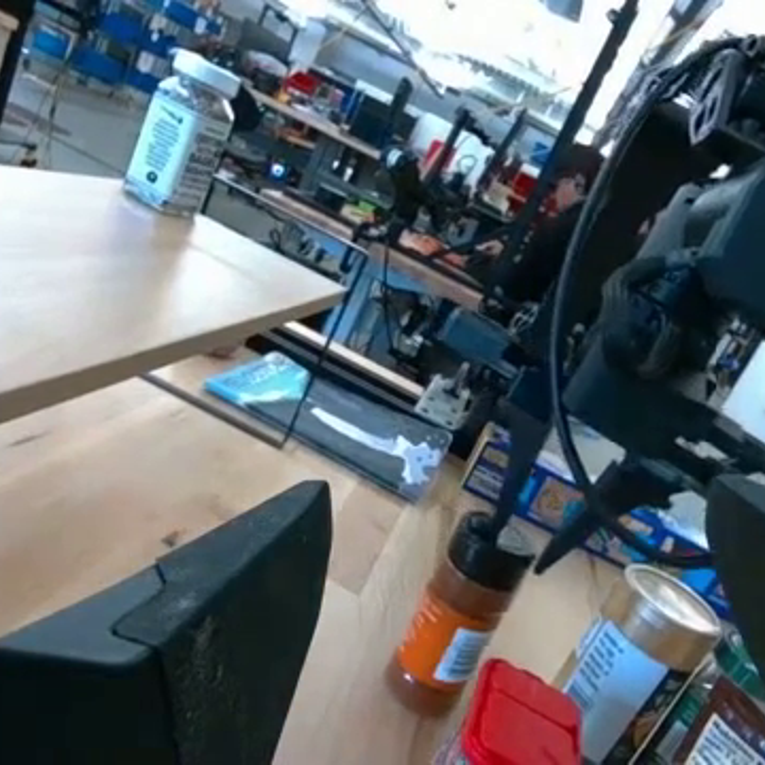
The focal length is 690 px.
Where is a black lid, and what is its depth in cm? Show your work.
Pixel: (489, 559)
Opposite edges: (454, 534), (525, 572)
Apparent span = √((525 − 454)² + (572 − 534)²) = 81 px
True span ≈ 4.2 cm
Distance from the camera = focal length × true span ÷ apparent span = 690 × 4.2 ÷ 81 = 35.8 cm
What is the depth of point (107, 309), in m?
0.29
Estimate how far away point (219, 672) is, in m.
0.07
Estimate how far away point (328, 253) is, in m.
2.55
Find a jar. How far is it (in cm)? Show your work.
Pixel: (185, 126)
Opposite edges: (157, 207), (210, 63)
Apparent span = √((210 − 157)² + (207 − 63)²) = 153 px
True span ≈ 10.5 cm
Distance from the camera = focal length × true span ÷ apparent span = 690 × 10.5 ÷ 153 = 47.4 cm
